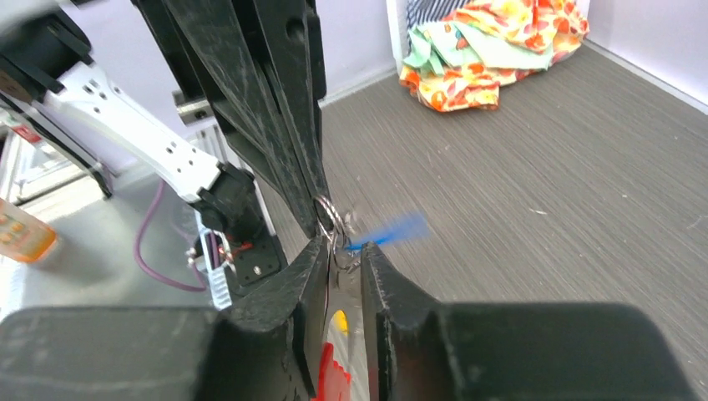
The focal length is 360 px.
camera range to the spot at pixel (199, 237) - 63.5 centimetres
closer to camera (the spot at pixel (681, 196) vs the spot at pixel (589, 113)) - the spot at pixel (681, 196)
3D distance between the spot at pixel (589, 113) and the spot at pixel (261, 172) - 65.0 centimetres
